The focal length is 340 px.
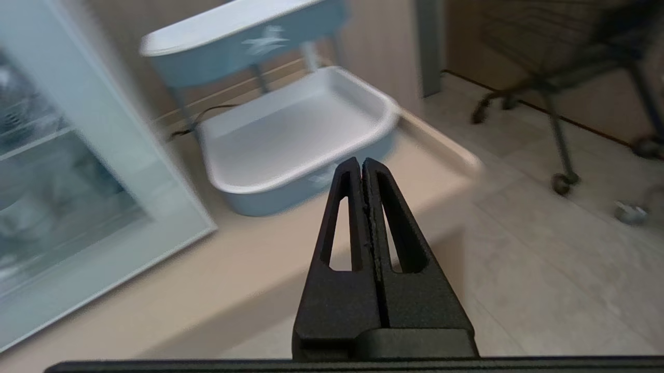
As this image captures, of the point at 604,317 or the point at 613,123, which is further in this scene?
the point at 613,123

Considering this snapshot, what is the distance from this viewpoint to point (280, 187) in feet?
1.695

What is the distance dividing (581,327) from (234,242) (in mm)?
1318

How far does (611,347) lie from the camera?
1.138m

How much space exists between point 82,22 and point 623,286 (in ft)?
5.686

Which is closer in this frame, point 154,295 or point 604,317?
point 154,295

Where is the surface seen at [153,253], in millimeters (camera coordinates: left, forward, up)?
(266, 498, -96)

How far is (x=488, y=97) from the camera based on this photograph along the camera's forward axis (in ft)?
6.775

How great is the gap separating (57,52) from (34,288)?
0.305 meters

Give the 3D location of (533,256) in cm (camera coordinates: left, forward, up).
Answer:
(-84.6, 142.0, -29.0)

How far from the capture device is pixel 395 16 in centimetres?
106.2

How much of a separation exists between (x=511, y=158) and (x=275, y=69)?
4.785 feet

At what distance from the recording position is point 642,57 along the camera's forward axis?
1.383 metres

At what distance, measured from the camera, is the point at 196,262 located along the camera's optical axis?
50.4 centimetres

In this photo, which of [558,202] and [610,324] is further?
[558,202]

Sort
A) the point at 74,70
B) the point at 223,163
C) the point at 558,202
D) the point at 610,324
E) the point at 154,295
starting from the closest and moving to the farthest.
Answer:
the point at 74,70 < the point at 154,295 < the point at 223,163 < the point at 610,324 < the point at 558,202

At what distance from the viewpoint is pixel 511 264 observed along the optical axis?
1414 millimetres

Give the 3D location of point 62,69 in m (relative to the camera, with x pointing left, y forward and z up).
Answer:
(0.280, 0.347, 0.123)

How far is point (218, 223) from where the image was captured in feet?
1.838

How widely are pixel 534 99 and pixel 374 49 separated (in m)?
1.425

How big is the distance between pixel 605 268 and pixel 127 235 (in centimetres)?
162.8

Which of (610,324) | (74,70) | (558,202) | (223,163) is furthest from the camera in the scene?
(558,202)

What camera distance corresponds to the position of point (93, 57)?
1.164ft
